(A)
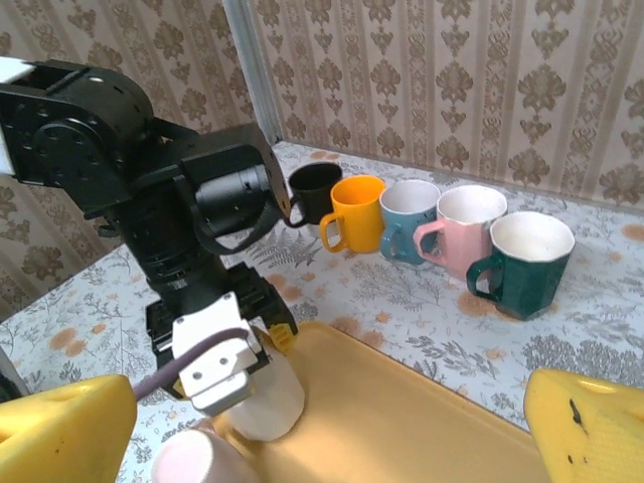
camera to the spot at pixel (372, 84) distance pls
about 78.7 centimeters
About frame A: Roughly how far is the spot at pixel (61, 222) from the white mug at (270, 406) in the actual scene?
about 61.1 centimeters
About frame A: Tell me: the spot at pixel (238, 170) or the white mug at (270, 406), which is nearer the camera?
the spot at pixel (238, 170)
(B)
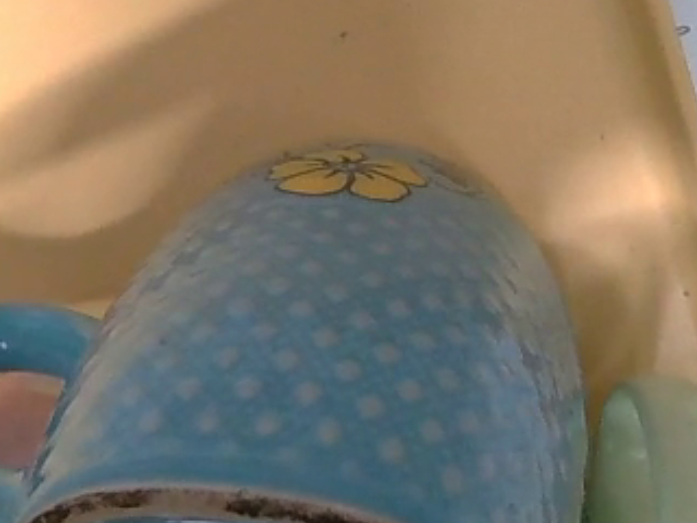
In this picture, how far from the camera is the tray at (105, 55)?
about 16.6 centimeters
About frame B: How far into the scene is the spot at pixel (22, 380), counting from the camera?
about 16.0 centimeters
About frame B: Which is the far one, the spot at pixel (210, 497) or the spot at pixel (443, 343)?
the spot at pixel (443, 343)
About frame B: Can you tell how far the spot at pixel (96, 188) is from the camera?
about 17.4 centimeters
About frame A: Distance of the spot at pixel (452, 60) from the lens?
about 65.9 centimeters
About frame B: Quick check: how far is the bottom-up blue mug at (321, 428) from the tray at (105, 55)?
about 11.4 centimeters
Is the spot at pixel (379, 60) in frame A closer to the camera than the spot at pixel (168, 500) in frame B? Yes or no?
no
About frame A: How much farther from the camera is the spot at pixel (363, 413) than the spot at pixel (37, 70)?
about 18.1 centimeters
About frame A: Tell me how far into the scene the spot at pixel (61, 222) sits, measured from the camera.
about 74.1 centimeters
